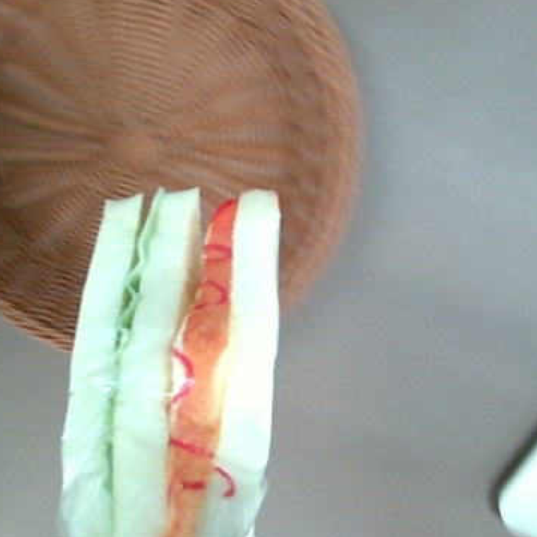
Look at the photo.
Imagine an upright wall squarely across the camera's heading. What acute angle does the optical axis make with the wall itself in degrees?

16 degrees

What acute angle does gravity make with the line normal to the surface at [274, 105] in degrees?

8 degrees

